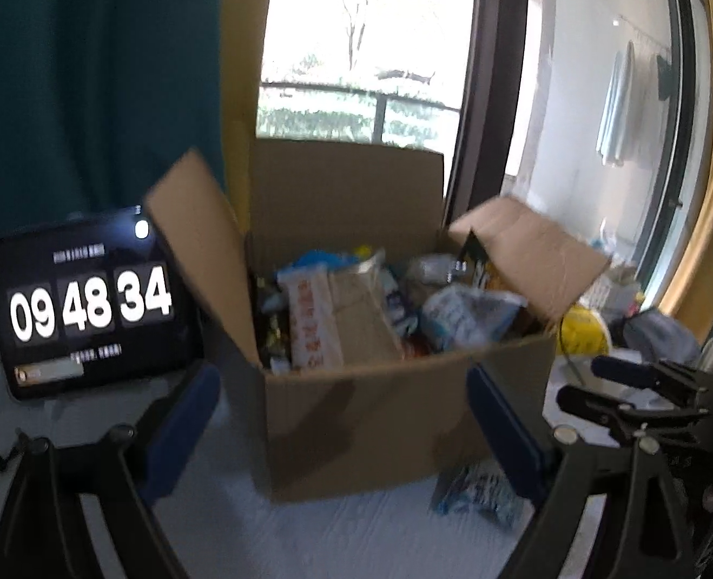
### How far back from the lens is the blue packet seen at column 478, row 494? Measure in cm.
It's about 23.1 cm away.

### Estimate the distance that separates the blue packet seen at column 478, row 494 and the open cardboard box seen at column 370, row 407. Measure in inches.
About 5.5 in.

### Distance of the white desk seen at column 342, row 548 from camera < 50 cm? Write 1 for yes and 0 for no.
1

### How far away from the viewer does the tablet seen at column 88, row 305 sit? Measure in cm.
The camera is 25.3 cm from the tablet seen at column 88, row 305.

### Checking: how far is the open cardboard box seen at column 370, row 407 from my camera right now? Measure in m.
About 0.209 m.

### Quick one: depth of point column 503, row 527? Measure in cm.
Looks like 21.9 cm.

